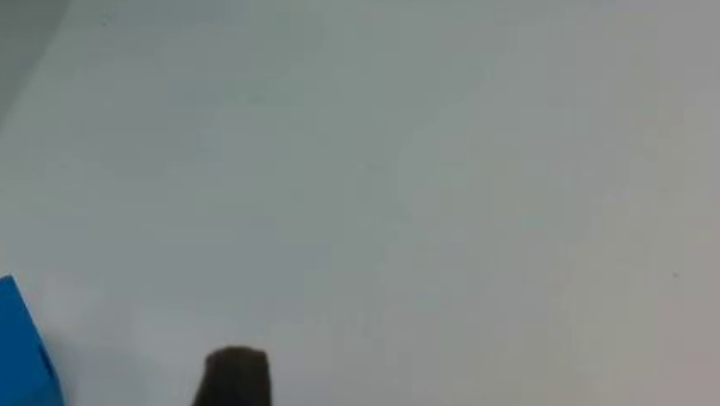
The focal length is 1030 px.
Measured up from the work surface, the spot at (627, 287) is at 0.0 cm.
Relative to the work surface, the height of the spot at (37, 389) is 4.5 cm.
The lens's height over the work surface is 38.5 cm.
